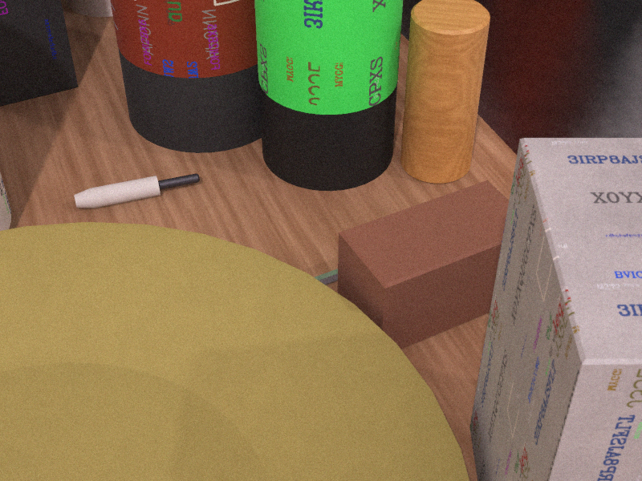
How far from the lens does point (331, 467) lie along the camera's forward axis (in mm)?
294

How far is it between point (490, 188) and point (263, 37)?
110mm

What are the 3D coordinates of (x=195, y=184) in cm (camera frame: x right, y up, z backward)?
(-5.5, 2.5, -41.5)

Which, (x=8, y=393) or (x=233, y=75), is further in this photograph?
(x=233, y=75)

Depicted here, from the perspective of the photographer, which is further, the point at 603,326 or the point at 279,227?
the point at 279,227

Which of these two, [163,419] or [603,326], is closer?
[603,326]

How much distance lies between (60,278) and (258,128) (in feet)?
0.42

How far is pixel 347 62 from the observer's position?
369 mm

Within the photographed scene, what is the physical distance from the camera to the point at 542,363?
21.4 cm

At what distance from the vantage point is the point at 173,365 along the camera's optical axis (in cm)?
33.0

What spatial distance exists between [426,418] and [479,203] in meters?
0.09

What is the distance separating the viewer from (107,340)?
1.106 ft

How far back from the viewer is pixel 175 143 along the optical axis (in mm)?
430

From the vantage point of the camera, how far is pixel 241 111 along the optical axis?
0.42 m

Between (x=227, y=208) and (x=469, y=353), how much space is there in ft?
0.41

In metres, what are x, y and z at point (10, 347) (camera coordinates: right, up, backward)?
(-0.110, -0.038, -0.335)

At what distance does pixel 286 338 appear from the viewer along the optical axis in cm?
32.7
